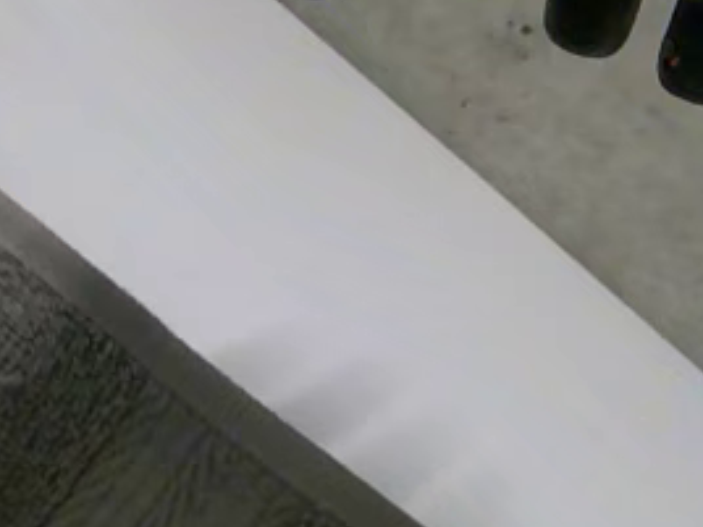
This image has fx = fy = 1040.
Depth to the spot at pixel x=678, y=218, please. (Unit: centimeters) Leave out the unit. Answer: 56.1
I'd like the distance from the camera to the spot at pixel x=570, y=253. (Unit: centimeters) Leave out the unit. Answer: 58.8
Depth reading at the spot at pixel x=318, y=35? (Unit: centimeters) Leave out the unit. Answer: 63.4
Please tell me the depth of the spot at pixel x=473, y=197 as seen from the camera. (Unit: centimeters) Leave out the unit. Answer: 57.1
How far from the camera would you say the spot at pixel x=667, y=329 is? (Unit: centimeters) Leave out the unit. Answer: 57.1
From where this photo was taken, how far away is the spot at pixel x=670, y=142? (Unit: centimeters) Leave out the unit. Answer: 55.7
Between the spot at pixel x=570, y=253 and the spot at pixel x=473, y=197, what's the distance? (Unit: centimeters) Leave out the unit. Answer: 6.5
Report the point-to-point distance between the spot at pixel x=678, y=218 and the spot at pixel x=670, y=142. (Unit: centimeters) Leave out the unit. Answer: 4.0
